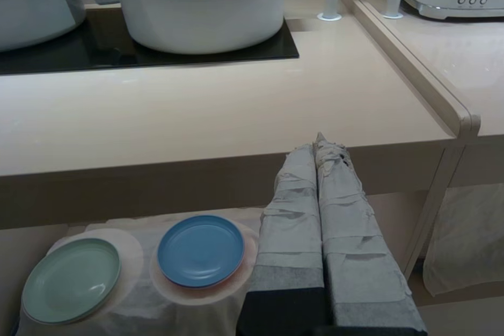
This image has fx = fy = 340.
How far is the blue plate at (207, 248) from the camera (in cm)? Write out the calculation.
True span ≈ 18.6 cm
Edges: (159, 265), (242, 237)
Span in the image = √((242 − 159)² + (265 − 237)²) = 88 px
Depth = focal length × true span / span in the image = 340 × 18.6 / 88 = 71.9 cm
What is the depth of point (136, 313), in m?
0.689
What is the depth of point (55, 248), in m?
0.774
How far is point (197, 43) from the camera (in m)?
0.587
